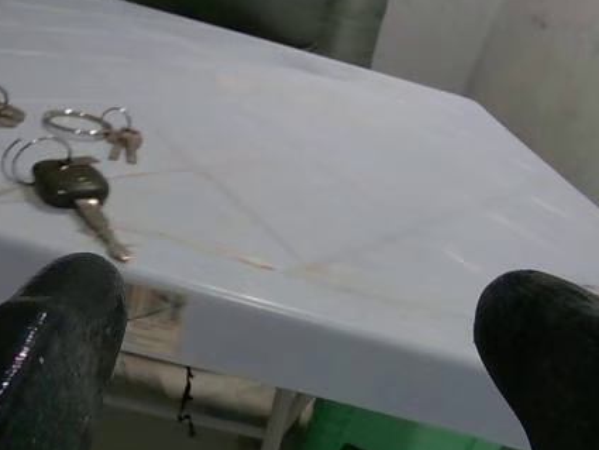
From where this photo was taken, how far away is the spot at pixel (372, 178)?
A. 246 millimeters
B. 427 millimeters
B.
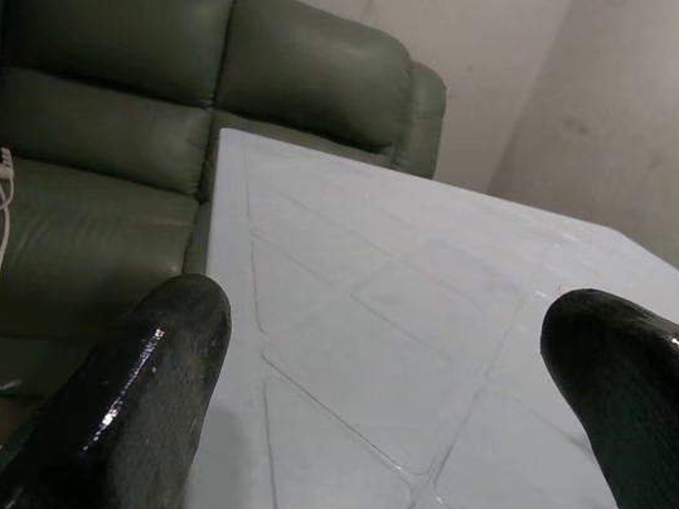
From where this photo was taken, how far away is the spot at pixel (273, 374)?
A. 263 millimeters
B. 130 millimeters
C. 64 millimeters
A.
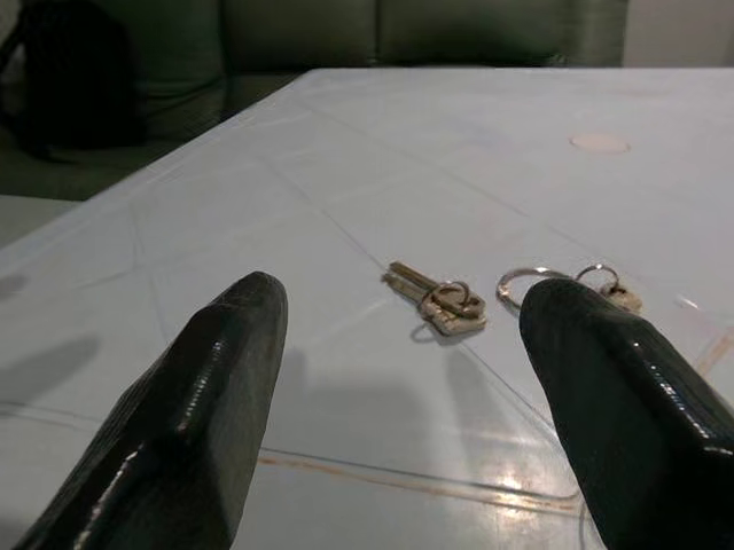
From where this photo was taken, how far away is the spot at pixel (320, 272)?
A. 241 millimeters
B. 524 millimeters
A.
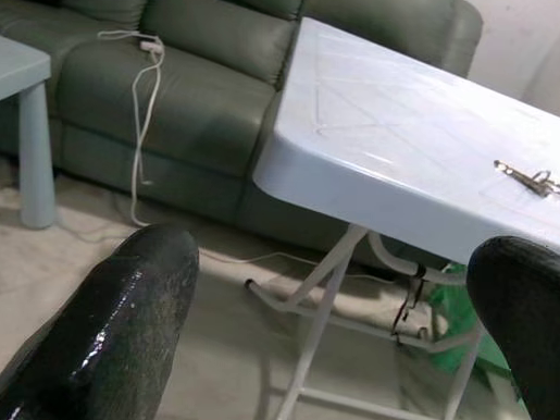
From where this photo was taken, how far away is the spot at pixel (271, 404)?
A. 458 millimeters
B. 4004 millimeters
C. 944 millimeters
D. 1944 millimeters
C.
